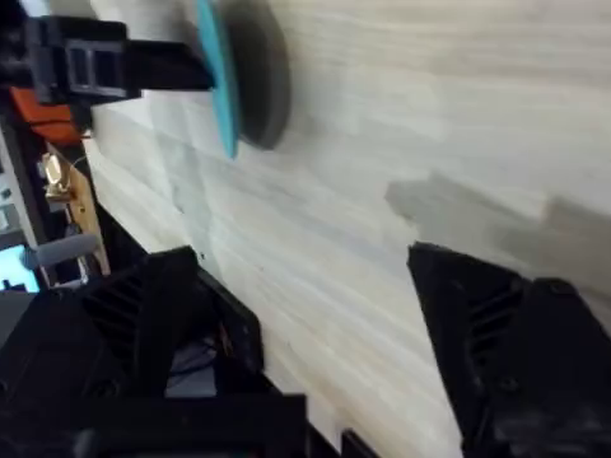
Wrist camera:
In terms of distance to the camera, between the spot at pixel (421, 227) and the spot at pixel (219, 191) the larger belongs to the spot at pixel (219, 191).
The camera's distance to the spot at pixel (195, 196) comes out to 49.7 centimeters.
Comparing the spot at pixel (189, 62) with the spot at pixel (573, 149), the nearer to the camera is the spot at pixel (573, 149).
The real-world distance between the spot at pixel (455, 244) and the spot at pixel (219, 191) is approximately 26.8 centimeters.
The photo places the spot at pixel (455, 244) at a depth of 22.9 centimeters.
